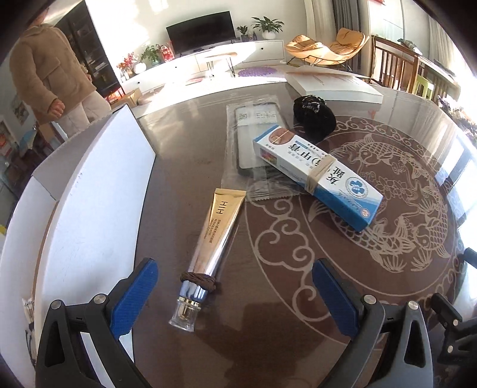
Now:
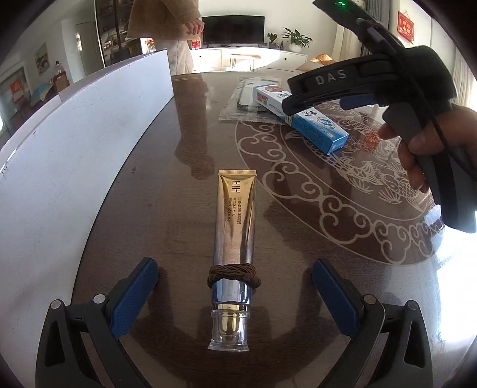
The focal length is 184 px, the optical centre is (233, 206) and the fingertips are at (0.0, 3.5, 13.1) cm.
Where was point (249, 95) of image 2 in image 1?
[249, 147]
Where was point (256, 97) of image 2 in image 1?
[260, 153]
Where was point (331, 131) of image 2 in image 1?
[364, 204]
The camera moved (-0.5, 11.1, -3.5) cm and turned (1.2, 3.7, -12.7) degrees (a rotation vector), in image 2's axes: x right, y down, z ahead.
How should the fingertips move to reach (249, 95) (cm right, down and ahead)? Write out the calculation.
Match in image 1: (249, 147)
Lens distortion: too large to triangulate
Estimated depth ≈ 25.8 cm
Right of the camera ≈ 2.6 cm
Down from the camera ≈ -17.9 cm
From the fingertips = (right, down, depth) - fingertips = (2.6, -17.9, 25.8) - (0.0, 3.5, 13.1) = (2.6, -21.4, 12.7) cm
Between the fingers? no
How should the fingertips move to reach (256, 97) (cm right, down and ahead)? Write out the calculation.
Match in image 1: (260, 153)
Lens distortion: too large to triangulate
Estimated depth ≈ 23.1 cm
Right of the camera ≈ 3.3 cm
Down from the camera ≈ -15.8 cm
From the fingertips = (right, down, depth) - fingertips = (3.3, -15.8, 23.1) - (0.0, 3.5, 13.1) = (3.3, -19.3, 10.0) cm
Between the fingers? no
